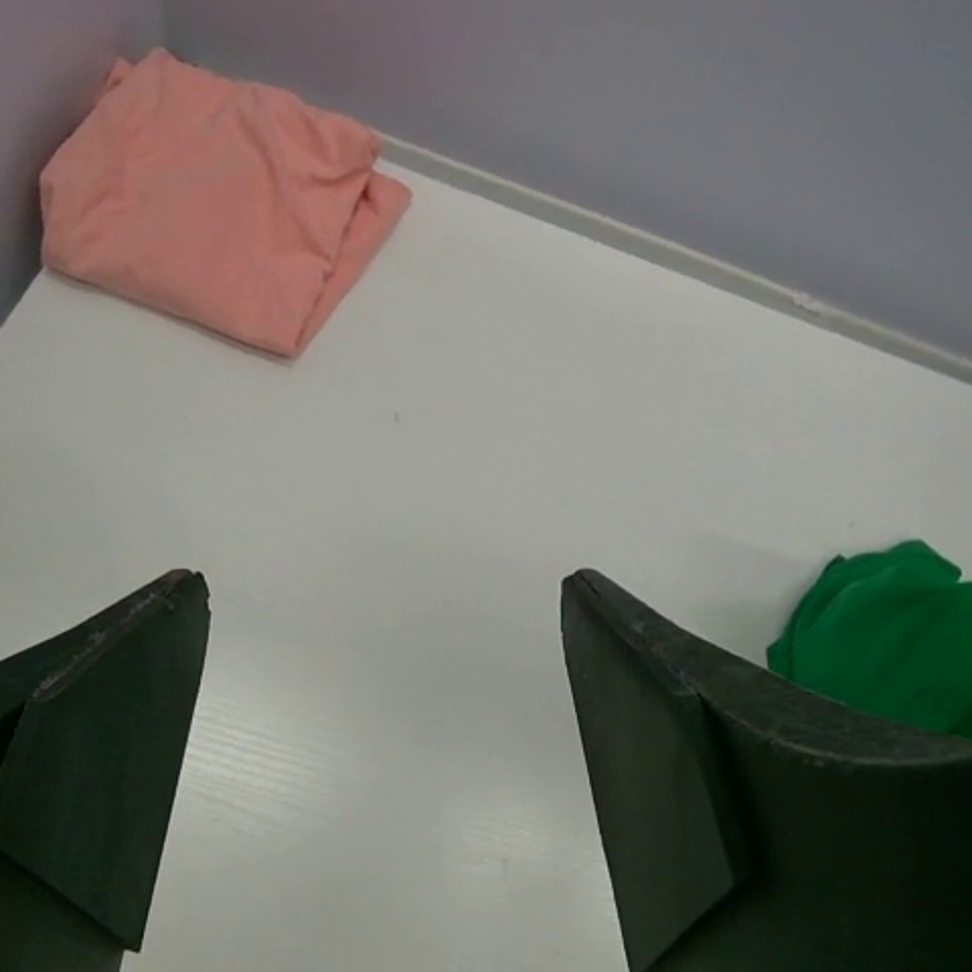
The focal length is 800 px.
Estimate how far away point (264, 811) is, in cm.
44.8
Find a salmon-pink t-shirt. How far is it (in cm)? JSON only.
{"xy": [219, 193], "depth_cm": 59.1}
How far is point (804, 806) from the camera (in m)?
0.06
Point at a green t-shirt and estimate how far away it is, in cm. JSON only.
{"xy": [928, 649], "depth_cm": 43.1}
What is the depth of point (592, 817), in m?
0.48
